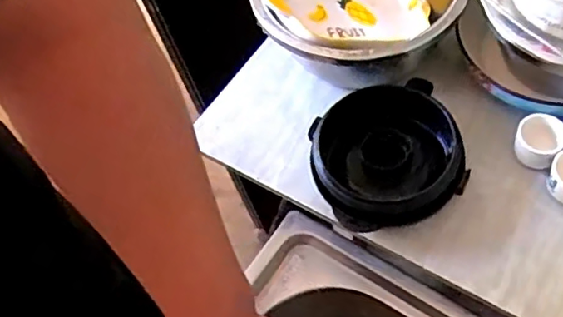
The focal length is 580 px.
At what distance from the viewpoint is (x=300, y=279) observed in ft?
1.874

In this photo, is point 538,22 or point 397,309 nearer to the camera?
point 538,22

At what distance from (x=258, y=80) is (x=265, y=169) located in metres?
0.098

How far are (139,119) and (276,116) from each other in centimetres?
27.7

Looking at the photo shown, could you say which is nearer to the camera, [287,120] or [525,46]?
[525,46]

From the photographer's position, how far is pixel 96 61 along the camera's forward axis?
12.54 inches

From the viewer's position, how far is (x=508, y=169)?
52.9cm

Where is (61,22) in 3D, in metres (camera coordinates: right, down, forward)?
(-0.111, -0.069, 0.306)

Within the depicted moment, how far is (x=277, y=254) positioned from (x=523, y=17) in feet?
1.043

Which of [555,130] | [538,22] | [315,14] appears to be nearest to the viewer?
[538,22]

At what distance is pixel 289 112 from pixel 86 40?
308 mm

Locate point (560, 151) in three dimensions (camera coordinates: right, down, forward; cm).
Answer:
(24.5, -0.5, 48.6)

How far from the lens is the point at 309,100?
1.975 ft

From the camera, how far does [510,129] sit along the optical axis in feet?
1.795

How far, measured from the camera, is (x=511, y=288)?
0.479 metres

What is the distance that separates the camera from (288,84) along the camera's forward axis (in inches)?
23.86

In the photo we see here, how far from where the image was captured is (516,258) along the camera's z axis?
0.485 metres

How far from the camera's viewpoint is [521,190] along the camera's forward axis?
1.696 feet

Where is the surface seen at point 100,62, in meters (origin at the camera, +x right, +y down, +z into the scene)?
(-0.095, -0.051, 0.319)

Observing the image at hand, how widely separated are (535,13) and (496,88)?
0.283 ft

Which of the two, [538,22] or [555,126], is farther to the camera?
[555,126]

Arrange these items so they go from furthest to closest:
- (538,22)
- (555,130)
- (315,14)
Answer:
1. (315,14)
2. (555,130)
3. (538,22)
